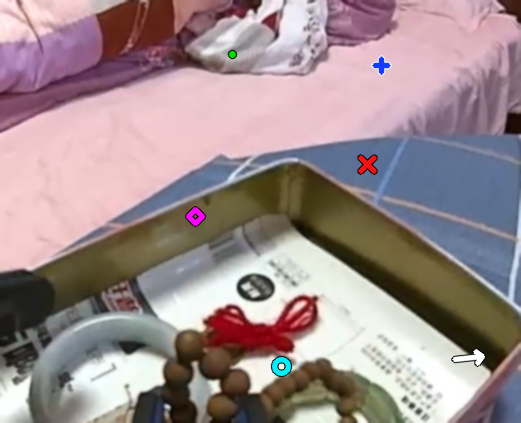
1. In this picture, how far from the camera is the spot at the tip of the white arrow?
187 mm
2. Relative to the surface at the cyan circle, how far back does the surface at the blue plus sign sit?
769 mm
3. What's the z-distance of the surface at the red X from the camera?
324 mm
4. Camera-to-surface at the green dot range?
904 mm
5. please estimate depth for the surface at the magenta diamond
228 mm
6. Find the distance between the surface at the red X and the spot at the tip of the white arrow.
166 mm
